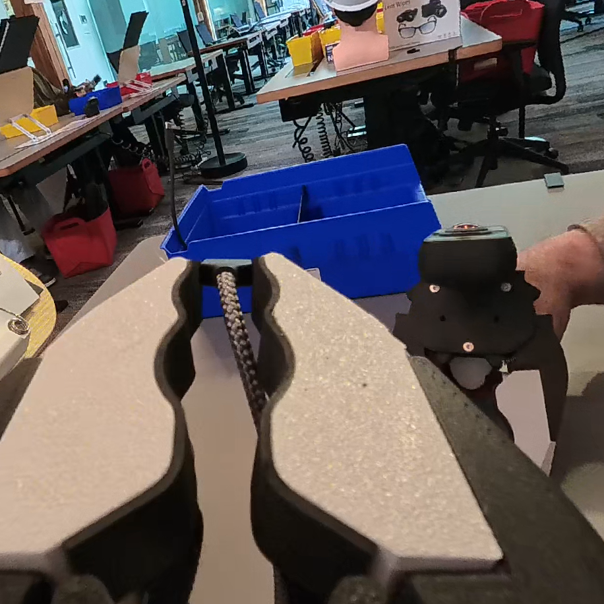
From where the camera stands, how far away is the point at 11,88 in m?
2.347

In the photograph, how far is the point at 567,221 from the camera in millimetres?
667

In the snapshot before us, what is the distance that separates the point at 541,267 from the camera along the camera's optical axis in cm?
38.6

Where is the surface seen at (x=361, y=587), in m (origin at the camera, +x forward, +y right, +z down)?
(0.060, 0.006, 0.032)

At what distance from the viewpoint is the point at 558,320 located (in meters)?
0.386

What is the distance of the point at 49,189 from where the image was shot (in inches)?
126.24

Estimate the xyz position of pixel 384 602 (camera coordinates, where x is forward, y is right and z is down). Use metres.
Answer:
(0.061, 0.009, 0.033)

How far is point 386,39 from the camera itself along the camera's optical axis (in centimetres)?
178.0

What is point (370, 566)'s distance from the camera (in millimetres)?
64

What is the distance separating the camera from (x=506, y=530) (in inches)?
2.74

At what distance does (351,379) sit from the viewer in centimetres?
9.0
